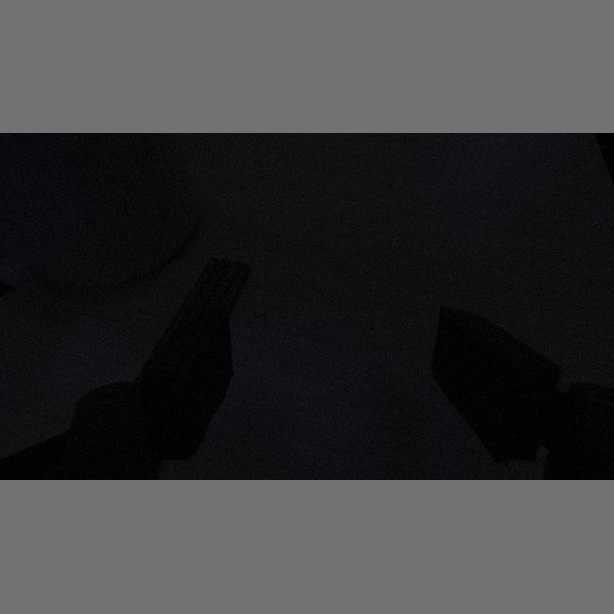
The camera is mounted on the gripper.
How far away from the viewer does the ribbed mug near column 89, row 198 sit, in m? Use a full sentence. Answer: The ribbed mug near column 89, row 198 lies at roughly 0.107 m from the camera.
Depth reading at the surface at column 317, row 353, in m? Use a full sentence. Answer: The camera is separated from the surface at column 317, row 353 by 0.131 m.
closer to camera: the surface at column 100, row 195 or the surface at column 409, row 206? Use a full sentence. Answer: Between the surface at column 100, row 195 and the surface at column 409, row 206, the one closer to the camera is the surface at column 100, row 195.
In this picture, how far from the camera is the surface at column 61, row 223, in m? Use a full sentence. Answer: The camera is separated from the surface at column 61, row 223 by 0.109 m.
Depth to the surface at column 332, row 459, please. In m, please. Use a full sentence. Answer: Relative to the camera, the surface at column 332, row 459 sits at a depth of 0.111 m.
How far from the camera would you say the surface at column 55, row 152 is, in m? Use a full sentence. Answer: The range from the camera to the surface at column 55, row 152 is 0.092 m.
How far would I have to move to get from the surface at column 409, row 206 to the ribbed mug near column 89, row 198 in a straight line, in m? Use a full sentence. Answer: The straight-line distance between the surface at column 409, row 206 and the ribbed mug near column 89, row 198 is 0.151 m.
